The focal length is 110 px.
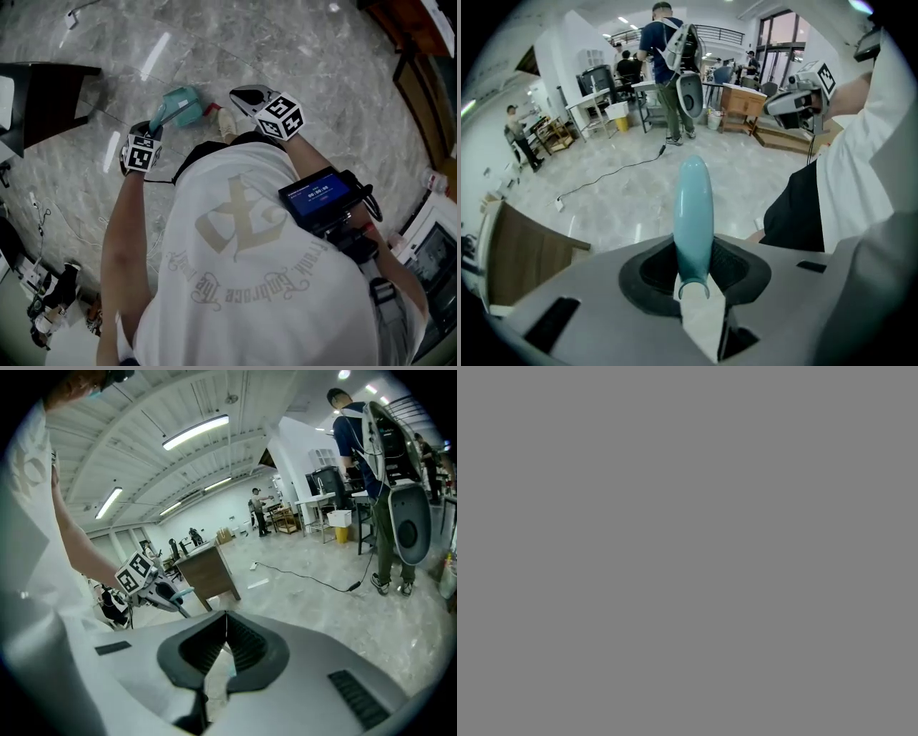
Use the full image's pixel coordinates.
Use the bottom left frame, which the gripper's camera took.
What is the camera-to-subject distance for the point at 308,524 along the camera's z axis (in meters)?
1.956

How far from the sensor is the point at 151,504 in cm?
326.7

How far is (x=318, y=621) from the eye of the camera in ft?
2.043

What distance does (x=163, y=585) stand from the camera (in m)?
0.299

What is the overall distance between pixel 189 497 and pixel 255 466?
2.992 metres

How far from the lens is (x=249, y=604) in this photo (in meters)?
1.148

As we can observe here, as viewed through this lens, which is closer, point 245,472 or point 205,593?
point 205,593

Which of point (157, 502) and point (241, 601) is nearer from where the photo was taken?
point (241, 601)

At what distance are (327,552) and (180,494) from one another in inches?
183.79

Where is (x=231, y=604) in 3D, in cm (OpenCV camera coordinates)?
(4.5, 58.0, 125.8)

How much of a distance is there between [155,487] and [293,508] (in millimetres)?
4079

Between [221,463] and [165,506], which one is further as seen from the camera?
[165,506]

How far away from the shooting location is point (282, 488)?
14.248 feet

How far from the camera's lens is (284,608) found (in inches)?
35.62

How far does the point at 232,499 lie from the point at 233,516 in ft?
2.441

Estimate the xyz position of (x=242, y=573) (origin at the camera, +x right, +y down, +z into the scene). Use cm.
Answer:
(24.7, 28.7, 182.9)

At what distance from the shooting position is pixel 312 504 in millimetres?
1497
